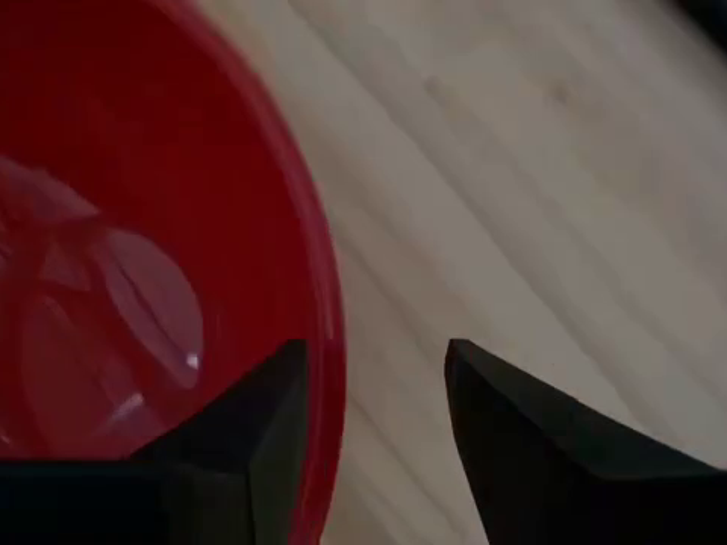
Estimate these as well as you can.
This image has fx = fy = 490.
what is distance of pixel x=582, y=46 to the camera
229 millimetres
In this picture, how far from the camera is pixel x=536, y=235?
222 millimetres
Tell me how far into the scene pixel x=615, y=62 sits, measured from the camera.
228 millimetres
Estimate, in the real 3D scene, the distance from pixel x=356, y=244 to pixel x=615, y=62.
142 millimetres
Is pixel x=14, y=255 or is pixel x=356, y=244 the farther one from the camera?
pixel x=356, y=244
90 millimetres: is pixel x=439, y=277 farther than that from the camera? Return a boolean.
true
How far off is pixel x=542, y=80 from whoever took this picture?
228 millimetres
